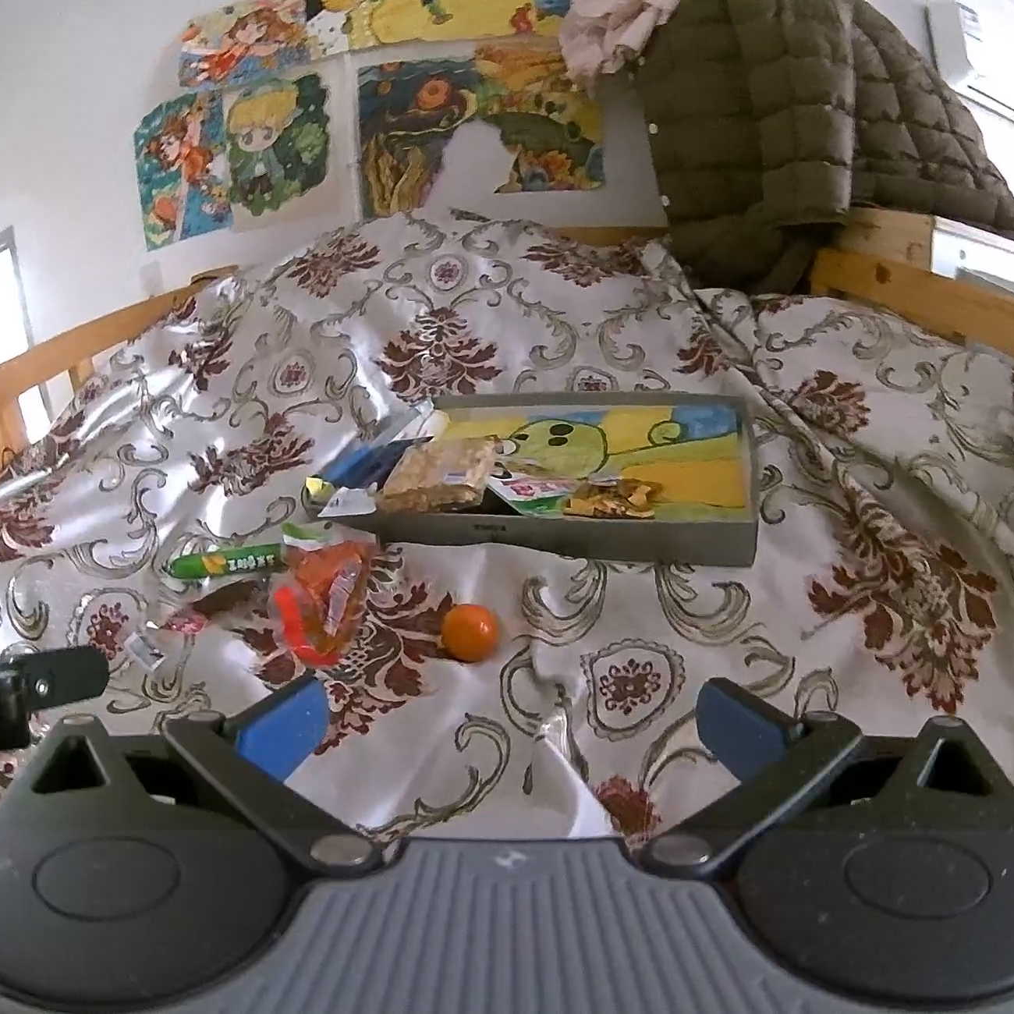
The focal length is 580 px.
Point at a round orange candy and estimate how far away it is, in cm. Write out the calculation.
Pixel: (471, 632)
Edge pixels: (441, 633), (499, 633)
Size in the image = 499 - 441 = 58 px
Physical size ≈ 3.5 cm
Depth = focal length · physical size / size in the image = 580 · 3.5 / 58 = 35.0 cm
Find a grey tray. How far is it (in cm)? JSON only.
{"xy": [584, 539], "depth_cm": 38.4}
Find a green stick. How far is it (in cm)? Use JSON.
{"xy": [229, 562], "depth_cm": 40.2}
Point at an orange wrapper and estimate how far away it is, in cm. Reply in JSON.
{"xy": [323, 597], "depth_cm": 36.5}
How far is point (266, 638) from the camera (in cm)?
34.7
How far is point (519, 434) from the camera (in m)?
0.599
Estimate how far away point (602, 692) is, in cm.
30.0
